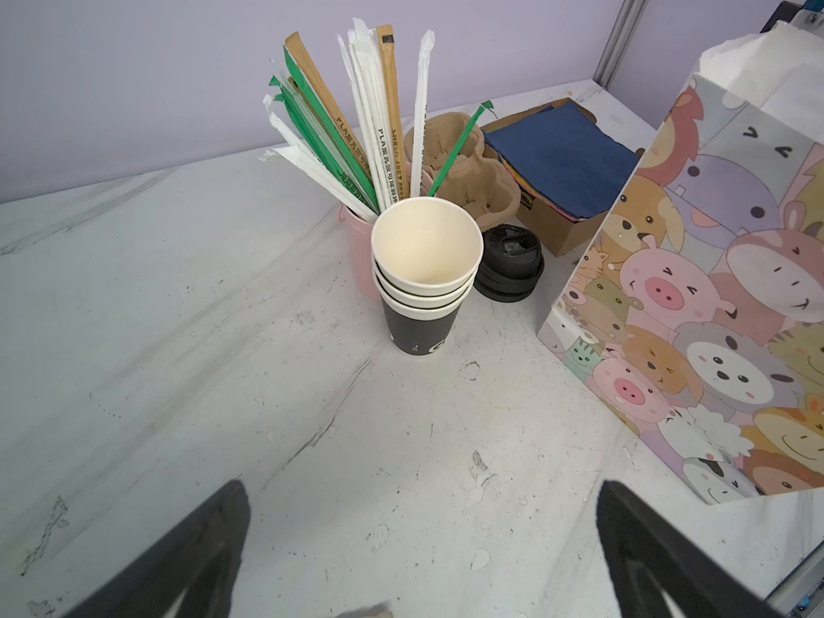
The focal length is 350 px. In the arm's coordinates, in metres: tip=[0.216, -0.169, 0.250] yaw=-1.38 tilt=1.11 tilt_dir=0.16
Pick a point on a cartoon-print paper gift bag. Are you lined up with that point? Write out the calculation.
Cartoon-print paper gift bag: at (740, 318)
Where the gripper would land, going straight down: (409, 552)
Gap right in the picture ≈ 0.200 m
Gap up in the picture ≈ 0.106 m
Picture right, in the arm's axes = (cos(yaw), sin(yaw)) = (cos(-1.38), sin(-1.38)) = (0.190, -0.982)
Picture up, in the arm's axes = (-sin(yaw), cos(yaw)) = (0.982, 0.190)
Move = gap right * picture right + gap up * picture up = 0.200 * (0.190, -0.982) + 0.106 * (0.982, 0.190) = (0.142, -0.176) m
New position = tip + move = (0.216, -0.169) + (0.142, -0.176) = (0.358, -0.345) m
Distance to move = sqrt(0.142^2 + (-0.176)^2) = 0.226 m
Lined up (within 0.02 m)? 0.226 >= 0.02, so no
